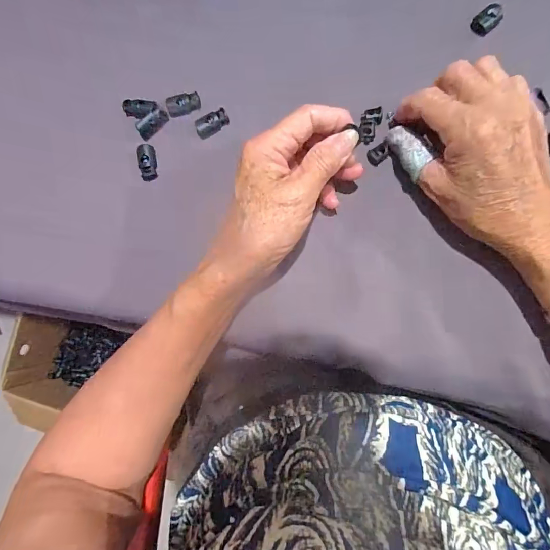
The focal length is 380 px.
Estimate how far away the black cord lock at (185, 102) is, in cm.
32.0
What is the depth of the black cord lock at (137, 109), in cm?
32.5
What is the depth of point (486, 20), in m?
0.292
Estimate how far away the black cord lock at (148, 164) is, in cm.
32.3
